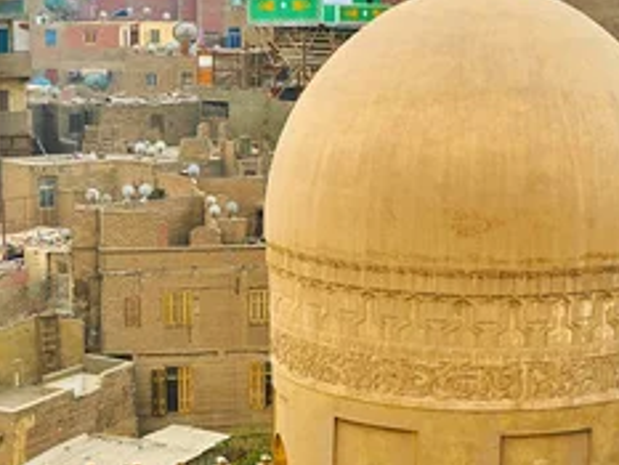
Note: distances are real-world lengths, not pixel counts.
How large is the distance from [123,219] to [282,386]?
87.4 ft

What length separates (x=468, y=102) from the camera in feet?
55.0

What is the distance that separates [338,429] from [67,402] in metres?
23.5

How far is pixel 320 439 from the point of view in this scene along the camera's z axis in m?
17.7

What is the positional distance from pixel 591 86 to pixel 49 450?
24.5 metres

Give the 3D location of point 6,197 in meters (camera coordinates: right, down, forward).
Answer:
(-10.13, -1.16, 57.58)

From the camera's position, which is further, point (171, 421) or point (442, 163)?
point (171, 421)

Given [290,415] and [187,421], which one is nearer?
[290,415]

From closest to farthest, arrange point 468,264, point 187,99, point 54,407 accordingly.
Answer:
point 468,264 < point 54,407 < point 187,99

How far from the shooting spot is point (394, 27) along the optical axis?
17825mm

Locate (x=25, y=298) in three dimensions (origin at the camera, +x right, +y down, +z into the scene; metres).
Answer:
(-7.29, 1.70, 44.13)

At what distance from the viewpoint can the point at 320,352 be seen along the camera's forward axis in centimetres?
1770

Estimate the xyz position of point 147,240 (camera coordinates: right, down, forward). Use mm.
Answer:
(-4244, 209, 45045)

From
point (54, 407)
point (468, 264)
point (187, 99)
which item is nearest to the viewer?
point (468, 264)

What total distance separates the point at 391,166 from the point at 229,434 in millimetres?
29232

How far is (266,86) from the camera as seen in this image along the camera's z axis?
6497cm

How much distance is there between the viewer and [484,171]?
16501 mm

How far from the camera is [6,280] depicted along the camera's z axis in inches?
1742

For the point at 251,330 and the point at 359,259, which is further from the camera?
the point at 251,330

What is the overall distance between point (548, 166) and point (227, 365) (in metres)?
29.7

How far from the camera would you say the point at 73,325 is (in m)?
44.2

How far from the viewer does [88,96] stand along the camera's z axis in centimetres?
7261

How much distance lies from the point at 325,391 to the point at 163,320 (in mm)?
27822
